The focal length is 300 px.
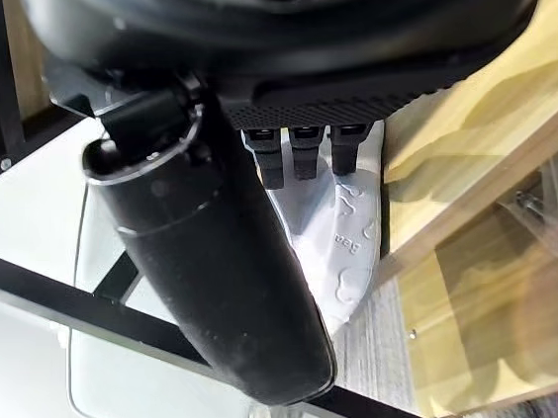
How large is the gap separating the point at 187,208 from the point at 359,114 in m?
0.046

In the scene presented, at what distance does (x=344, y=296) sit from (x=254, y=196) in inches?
3.91

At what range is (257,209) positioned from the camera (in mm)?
65

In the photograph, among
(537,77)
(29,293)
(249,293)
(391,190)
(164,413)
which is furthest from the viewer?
(164,413)

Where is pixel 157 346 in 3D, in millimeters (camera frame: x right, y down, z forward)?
(-115, 130, 279)

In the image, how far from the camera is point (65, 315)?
0.264 metres

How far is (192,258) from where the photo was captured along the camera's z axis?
0.060 metres

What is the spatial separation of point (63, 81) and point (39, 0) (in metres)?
0.013

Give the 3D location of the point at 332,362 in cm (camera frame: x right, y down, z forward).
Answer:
(1.8, 5.1, 10.0)

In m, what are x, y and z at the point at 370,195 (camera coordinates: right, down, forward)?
(0.049, -0.008, 0.162)

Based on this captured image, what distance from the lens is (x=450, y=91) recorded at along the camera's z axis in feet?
0.572

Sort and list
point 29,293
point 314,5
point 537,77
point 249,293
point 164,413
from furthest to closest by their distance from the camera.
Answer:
point 164,413
point 29,293
point 537,77
point 249,293
point 314,5

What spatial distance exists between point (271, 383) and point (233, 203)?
0.193 feet

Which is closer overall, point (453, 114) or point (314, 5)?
point (314, 5)

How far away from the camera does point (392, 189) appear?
0.596ft

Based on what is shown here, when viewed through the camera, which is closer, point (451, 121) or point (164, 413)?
point (451, 121)

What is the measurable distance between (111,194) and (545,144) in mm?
144

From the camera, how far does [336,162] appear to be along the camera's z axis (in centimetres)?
15.3

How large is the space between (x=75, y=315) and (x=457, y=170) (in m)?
0.320

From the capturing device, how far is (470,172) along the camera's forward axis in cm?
13.2

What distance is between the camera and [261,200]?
67 mm

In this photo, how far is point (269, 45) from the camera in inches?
1.77

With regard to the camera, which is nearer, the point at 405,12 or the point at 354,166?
the point at 405,12
